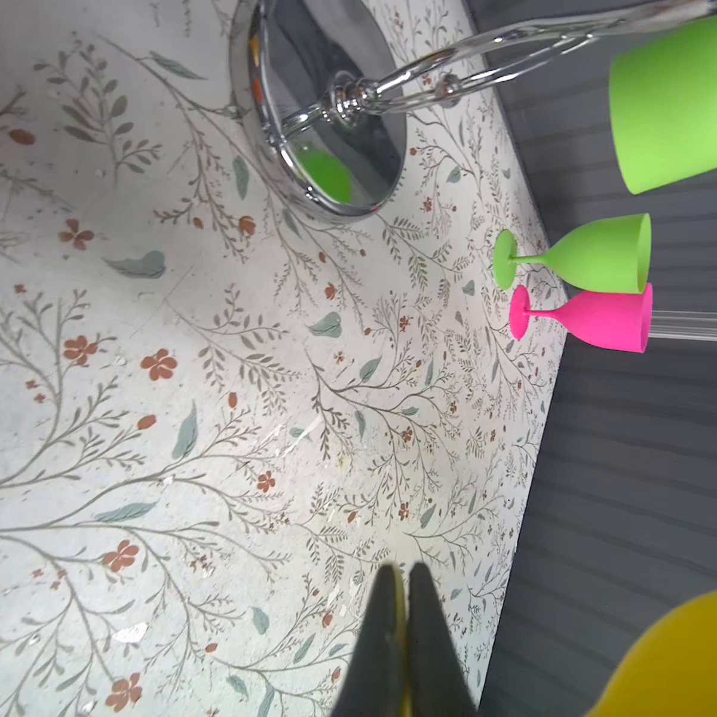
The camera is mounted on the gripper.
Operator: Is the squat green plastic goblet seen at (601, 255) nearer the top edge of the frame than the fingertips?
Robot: Yes.
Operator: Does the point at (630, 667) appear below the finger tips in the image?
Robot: Yes.
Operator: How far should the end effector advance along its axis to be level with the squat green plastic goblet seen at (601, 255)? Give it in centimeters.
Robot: The approach-axis offset between the TCP and the squat green plastic goblet seen at (601, 255) is 37.7 cm.
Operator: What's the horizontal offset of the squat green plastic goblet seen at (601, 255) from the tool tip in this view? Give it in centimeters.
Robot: The off-center distance of the squat green plastic goblet seen at (601, 255) from the gripper centerline is 22.5 cm right.
